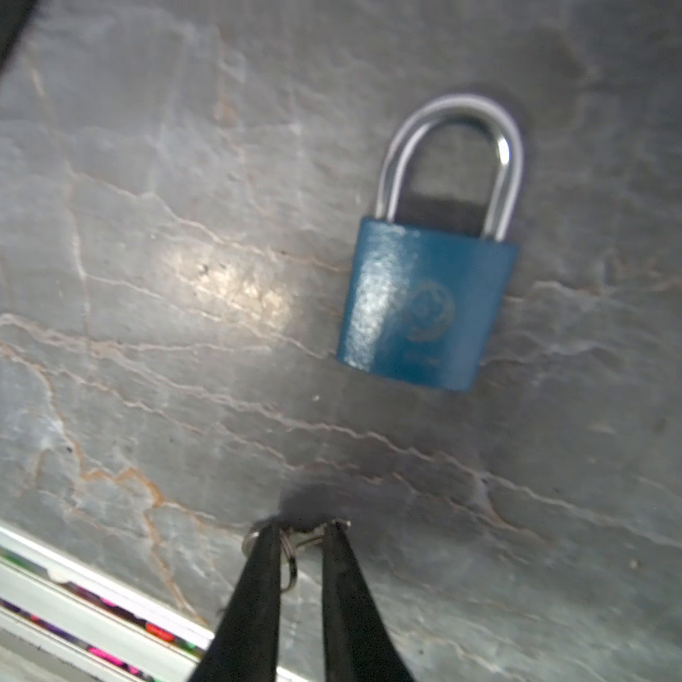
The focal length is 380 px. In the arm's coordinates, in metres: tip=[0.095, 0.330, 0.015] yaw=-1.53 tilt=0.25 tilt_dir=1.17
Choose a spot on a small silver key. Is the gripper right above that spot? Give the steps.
Small silver key: pixel (310, 537)
Spot straight below the gripper: (296, 546)
Offset right in the image ≈ 0.002 m
Offset up in the image ≈ -0.002 m
Image right, in the arm's axes = (cos(yaw), sin(yaw)) = (cos(-1.53), sin(-1.53)) = (0.041, -0.999)
Image up, in the arm's axes = (-sin(yaw), cos(yaw)) = (0.999, 0.041)
Move = offset right × image right + offset up × image up = 0.002 × (0.041, -0.999) + (-0.002) × (0.999, 0.041) = (-0.002, -0.002) m
Goal = tip + move = (0.095, 0.330) + (-0.002, -0.002) = (0.093, 0.328) m
Distance to move = √((-0.002)² + (-0.002)²) = 0.003 m
Lined up (within 0.02 m)? 0.003 < 0.02, so yes
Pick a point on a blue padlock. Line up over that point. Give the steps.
Blue padlock: pixel (428, 296)
Spot straight below the gripper: (296, 546)
Offset right in the image ≈ 0.024 m
Offset up in the image ≈ 0.063 m
Image right, in the arm's axes = (cos(yaw), sin(yaw)) = (cos(-1.53), sin(-1.53)) = (0.041, -0.999)
Image up, in the arm's axes = (-sin(yaw), cos(yaw)) = (0.999, 0.041)
Move = offset right × image right + offset up × image up = 0.024 × (0.041, -0.999) + 0.063 × (0.999, 0.041) = (0.064, -0.021) m
Goal = tip + move = (0.095, 0.330) + (0.064, -0.021) = (0.159, 0.309) m
Distance to move = √(0.064² + (-0.021)²) = 0.067 m
Lined up before moving (within 0.02 m)? 0.067 ≥ 0.02, so no
